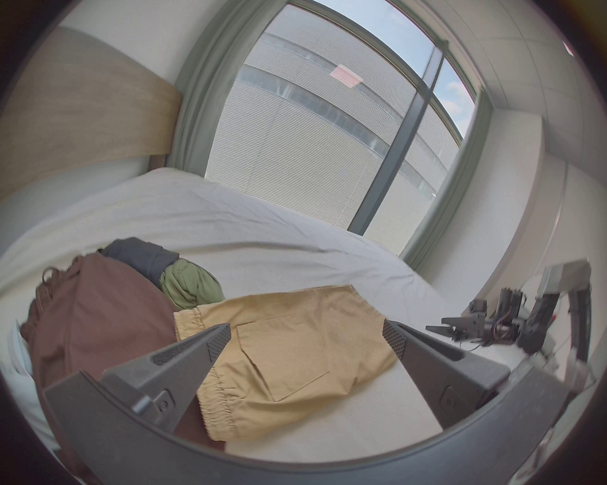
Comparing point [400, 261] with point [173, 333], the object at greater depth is point [400, 261].
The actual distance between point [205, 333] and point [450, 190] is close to 2.175 m.
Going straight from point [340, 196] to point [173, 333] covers 1.426 m.
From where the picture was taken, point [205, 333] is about 0.073 m away.
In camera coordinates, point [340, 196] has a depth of 1.389 m.
